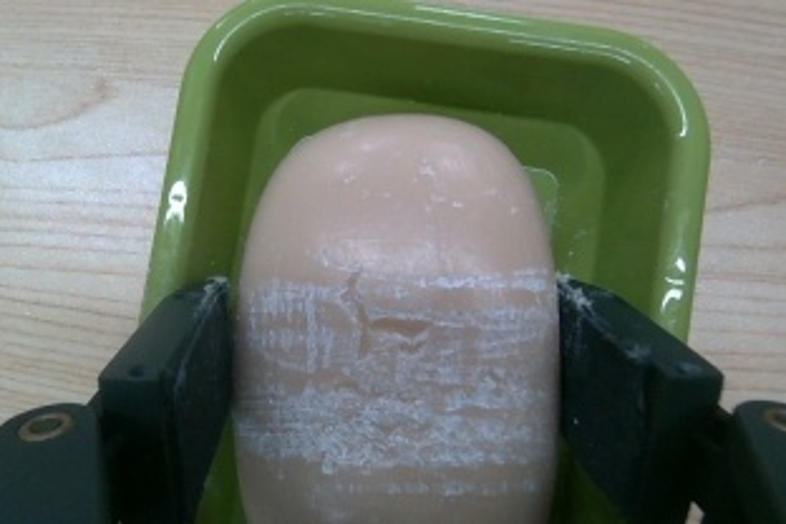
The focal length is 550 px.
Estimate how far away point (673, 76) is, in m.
0.087
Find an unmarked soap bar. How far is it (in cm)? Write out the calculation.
Pixel: (394, 341)
Edge pixels: (235, 360), (558, 360)
Size in pixels = 558 - 235 = 323 px
Real size ≈ 4.7 cm
Distance from the camera = focal length · real size / size in pixels = 550 · 4.7 / 323 = 8.0 cm
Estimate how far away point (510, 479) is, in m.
0.076
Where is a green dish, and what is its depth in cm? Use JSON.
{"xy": [452, 59], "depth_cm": 9.4}
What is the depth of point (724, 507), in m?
0.062
